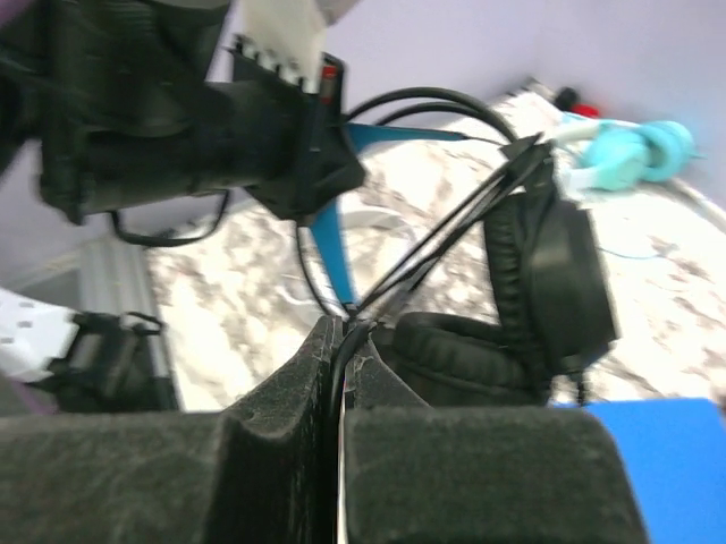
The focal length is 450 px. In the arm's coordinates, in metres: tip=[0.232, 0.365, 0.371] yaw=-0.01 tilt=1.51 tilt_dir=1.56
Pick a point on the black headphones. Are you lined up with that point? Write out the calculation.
Black headphones: pixel (457, 359)
Going straight down, the gripper lands at: (392, 513)
Error right in the picture: about 0.047 m
Error up in the picture: about 0.033 m
Picture right, in the arm's axes = (cos(yaw), sin(yaw)) = (cos(-0.01), sin(-0.01)) = (1.000, -0.010)
Picture up, in the arm's axes = (-sin(yaw), cos(yaw)) = (0.010, 1.000)
Move = error right * picture right + error up * picture up = 0.047 * (1.000, -0.010) + 0.033 * (0.010, 1.000) = (0.047, 0.033) m
Goal = tip + move = (0.232, 0.365) + (0.047, 0.033) = (0.279, 0.398) m
Length of the move = sqrt(0.047^2 + 0.033^2) = 0.057 m
Lined up (within 0.02 m)? 0.057 >= 0.02, so no
